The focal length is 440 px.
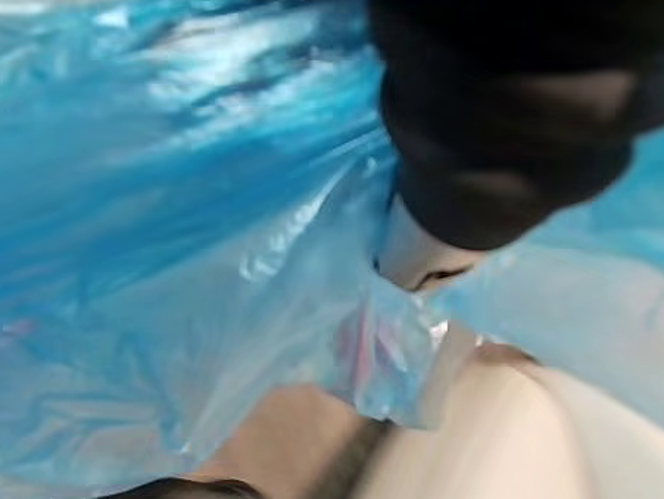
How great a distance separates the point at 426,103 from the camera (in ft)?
0.22

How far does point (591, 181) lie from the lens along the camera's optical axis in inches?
2.72

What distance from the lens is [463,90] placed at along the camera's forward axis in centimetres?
6.1

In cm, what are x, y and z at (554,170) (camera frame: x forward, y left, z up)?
(6.7, -3.4, 1.2)

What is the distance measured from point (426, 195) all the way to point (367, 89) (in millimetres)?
34

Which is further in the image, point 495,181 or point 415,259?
point 415,259

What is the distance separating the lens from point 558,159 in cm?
6.4

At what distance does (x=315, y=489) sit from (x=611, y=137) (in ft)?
3.10

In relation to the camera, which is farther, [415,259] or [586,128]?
[415,259]

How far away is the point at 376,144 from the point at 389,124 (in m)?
0.03

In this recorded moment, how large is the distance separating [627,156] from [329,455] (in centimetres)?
94.4

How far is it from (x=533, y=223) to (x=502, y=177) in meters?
0.01

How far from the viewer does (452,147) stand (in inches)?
2.72

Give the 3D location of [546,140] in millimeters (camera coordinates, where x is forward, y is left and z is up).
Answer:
(61, -30, 15)

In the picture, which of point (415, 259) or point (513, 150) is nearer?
point (513, 150)

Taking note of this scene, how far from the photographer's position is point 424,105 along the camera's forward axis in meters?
0.07

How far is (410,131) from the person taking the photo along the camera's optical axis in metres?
0.07

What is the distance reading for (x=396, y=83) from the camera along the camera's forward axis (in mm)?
69

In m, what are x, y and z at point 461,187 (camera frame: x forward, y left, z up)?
(0.075, -0.022, 0.011)

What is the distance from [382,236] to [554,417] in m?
0.94

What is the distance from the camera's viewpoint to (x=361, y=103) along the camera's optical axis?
0.334 ft
